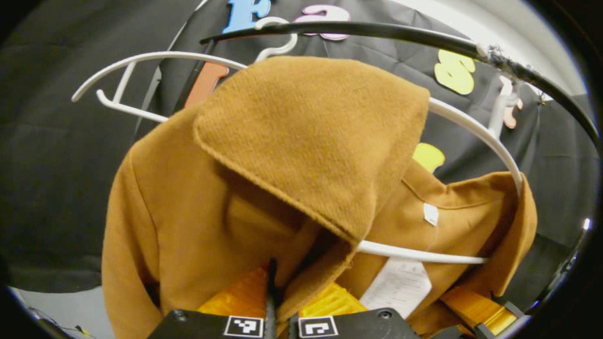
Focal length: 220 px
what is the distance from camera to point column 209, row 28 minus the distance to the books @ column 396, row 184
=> I can't find the books in this picture.
